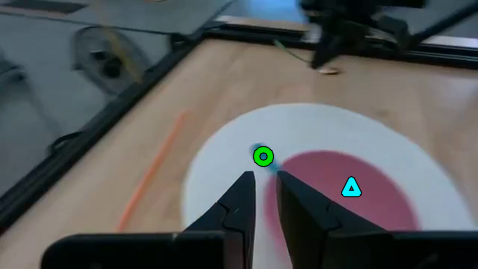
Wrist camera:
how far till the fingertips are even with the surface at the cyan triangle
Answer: 15.4 centimeters
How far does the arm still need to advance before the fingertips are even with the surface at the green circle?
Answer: 14.9 centimeters
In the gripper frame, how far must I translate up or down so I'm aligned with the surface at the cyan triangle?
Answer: down by 9.8 centimeters
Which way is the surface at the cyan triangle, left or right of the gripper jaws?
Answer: right
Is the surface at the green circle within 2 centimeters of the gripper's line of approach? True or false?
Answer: false
